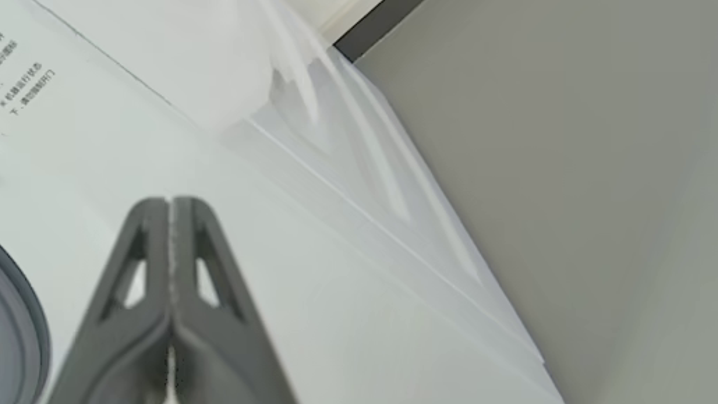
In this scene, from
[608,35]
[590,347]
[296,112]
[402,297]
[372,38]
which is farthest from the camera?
[372,38]

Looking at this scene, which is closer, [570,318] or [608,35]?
[570,318]

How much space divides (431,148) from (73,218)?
1.796ft

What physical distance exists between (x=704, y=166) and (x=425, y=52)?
38.9 cm

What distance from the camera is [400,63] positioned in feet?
3.144

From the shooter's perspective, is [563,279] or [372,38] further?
[372,38]

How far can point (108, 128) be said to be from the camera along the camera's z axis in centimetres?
30.0

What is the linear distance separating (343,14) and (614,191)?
1.467ft

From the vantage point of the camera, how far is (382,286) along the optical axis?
422 mm

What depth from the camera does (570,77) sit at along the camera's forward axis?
30.41 inches

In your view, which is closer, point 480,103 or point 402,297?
point 402,297

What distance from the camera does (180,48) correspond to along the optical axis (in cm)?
37.4

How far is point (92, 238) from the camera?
1.183 ft

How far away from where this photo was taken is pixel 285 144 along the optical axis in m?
0.414

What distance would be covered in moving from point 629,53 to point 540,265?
23.0cm

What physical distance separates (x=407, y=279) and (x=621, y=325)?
0.239m

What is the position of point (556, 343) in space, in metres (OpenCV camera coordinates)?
(0.155, 0.115, 0.629)

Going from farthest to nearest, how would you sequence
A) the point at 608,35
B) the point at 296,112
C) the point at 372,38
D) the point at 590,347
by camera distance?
1. the point at 372,38
2. the point at 608,35
3. the point at 590,347
4. the point at 296,112

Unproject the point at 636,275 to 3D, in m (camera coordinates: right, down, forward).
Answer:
(0.211, 0.057, 0.621)

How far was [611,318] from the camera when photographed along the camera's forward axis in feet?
2.013

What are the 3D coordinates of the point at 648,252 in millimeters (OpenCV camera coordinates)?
(222, 39, 626)

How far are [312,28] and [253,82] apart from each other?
1.481 feet

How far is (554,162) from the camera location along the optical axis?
0.728 m
